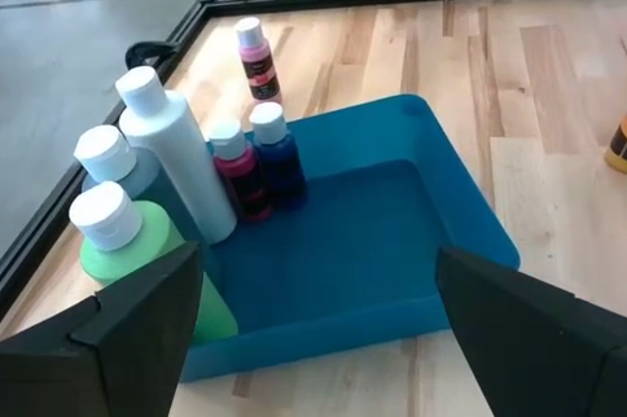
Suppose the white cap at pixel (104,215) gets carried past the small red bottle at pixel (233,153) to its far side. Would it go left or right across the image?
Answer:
Right
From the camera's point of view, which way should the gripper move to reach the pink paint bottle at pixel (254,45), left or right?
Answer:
Left
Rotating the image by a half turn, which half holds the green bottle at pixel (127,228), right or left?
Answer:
Right
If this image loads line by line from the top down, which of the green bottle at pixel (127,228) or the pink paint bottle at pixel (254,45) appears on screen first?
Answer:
The pink paint bottle
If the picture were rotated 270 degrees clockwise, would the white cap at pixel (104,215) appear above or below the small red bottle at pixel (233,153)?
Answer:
Below
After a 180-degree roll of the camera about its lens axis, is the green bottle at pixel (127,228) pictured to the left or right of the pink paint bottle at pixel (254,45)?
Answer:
Right
